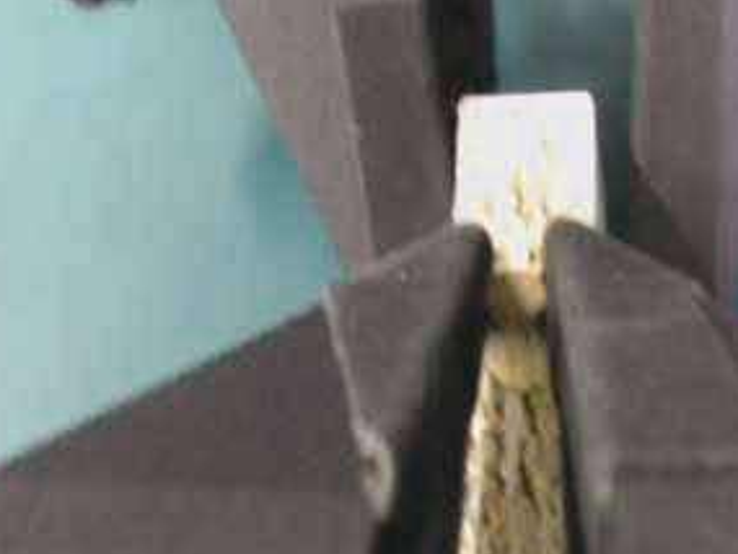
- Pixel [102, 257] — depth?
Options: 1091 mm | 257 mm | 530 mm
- 257 mm
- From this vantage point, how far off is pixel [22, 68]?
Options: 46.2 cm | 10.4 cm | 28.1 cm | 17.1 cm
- 28.1 cm
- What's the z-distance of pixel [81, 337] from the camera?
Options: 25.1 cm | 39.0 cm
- 25.1 cm
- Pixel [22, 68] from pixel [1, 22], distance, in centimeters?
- 1.2 cm
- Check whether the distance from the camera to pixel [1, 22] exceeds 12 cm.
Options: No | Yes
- Yes
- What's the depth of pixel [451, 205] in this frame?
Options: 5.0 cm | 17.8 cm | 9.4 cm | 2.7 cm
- 17.8 cm
